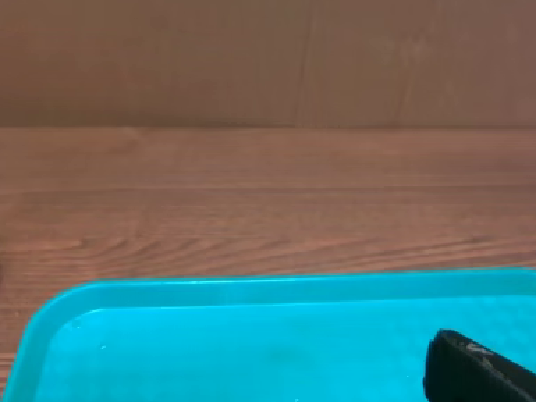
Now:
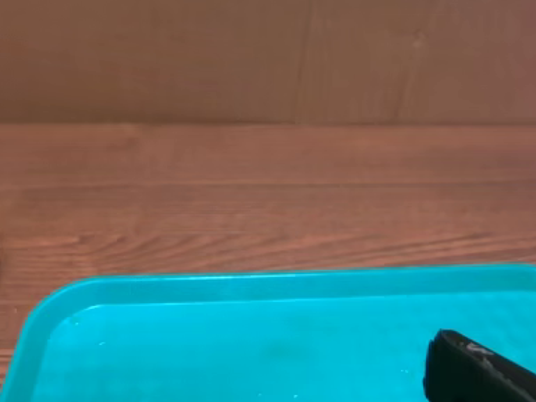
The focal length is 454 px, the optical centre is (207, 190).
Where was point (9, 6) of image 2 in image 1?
[11, 10]
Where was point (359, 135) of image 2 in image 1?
[360, 139]
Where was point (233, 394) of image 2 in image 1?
[234, 398]
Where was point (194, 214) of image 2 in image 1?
[195, 218]
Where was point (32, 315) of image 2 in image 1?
[34, 318]
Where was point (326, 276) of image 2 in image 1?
[327, 280]
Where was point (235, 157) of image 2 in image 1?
[236, 161]
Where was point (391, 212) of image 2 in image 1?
[392, 216]
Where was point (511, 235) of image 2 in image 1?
[512, 239]
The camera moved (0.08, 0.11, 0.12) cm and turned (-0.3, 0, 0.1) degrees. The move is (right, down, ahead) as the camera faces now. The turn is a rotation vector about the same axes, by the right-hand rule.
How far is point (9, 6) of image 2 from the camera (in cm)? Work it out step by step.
Match in image 1: (11, 10)
Lens distortion: small
Without the rotation = (11, 10) rotated by (0.3, 0, -0.1) degrees = (10, 8)
Parallax in y = 8 − 6 = 2 px, too small to triangulate
Estimated depth ≈ 55.7 cm
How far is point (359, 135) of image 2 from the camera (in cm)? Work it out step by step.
Match in image 1: (360, 139)
Lens distortion: small
Without the rotation = (360, 139) rotated by (0.3, 0, -0.1) degrees = (360, 136)
Parallax in x = 360 − 359 = 1 px, too small to triangulate
Estimated depth ≈ 59.9 cm
